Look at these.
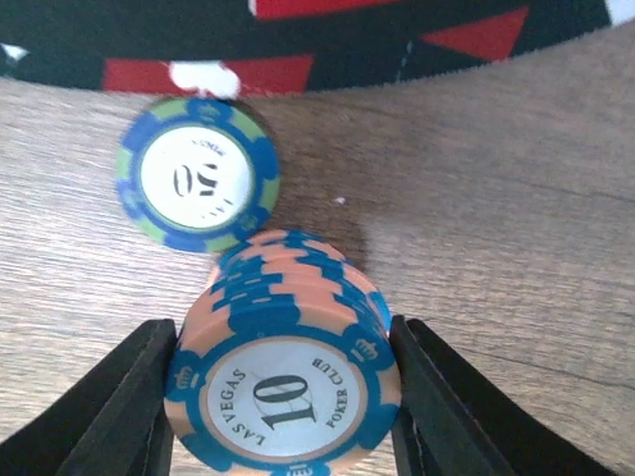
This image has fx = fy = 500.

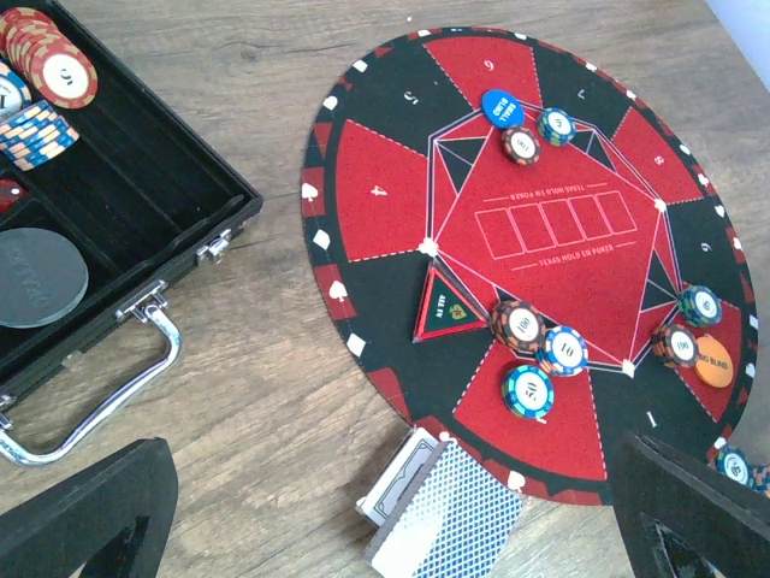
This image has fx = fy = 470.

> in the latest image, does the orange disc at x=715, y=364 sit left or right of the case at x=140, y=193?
right
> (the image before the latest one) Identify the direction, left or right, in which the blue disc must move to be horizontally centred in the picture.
right
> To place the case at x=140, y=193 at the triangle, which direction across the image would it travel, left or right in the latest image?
right
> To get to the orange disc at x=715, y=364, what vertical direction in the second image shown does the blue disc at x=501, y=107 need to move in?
down
